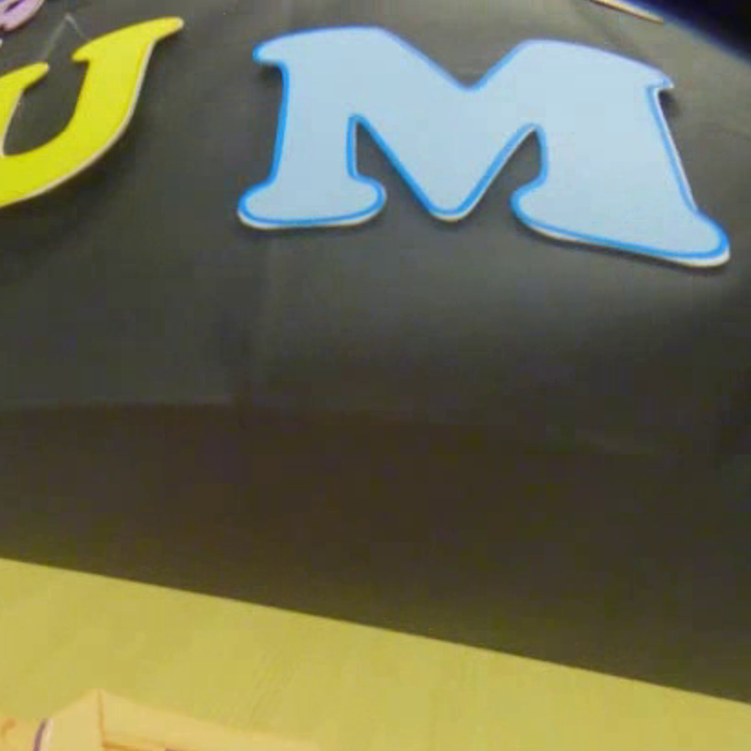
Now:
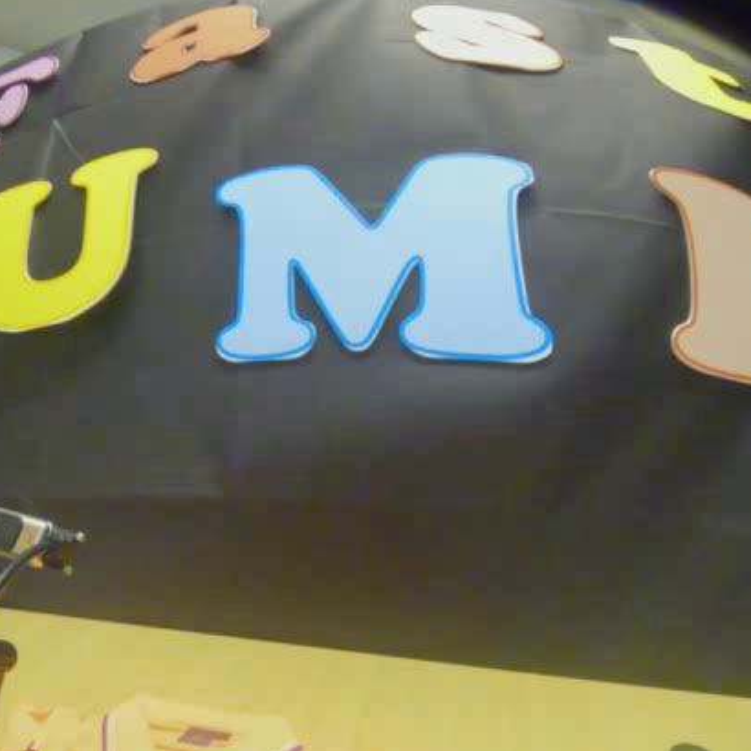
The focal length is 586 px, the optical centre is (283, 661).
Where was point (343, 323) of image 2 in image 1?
[427, 185]
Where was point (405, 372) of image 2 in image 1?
[519, 255]
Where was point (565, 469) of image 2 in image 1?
[728, 412]
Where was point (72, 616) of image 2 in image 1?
[31, 563]
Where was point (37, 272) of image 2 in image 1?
[13, 147]
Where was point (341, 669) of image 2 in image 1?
[397, 665]
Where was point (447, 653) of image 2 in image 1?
[542, 648]
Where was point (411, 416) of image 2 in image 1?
[525, 314]
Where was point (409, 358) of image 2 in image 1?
[525, 235]
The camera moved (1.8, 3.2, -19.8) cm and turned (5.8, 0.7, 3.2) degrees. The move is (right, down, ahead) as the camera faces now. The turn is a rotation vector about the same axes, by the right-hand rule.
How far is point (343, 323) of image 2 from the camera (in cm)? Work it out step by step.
Same point in image 1: (427, 185)
Lens distortion: too large to triangulate
Estimated depth ≈ 50.0 cm
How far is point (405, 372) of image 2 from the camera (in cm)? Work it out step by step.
Same point in image 1: (519, 255)
Lens distortion: too large to triangulate
Estimated depth ≈ 50.8 cm
